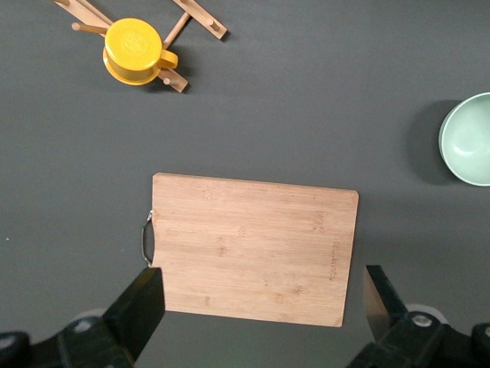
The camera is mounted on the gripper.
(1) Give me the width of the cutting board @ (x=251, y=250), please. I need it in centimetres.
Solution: Looks like 32.5 centimetres.
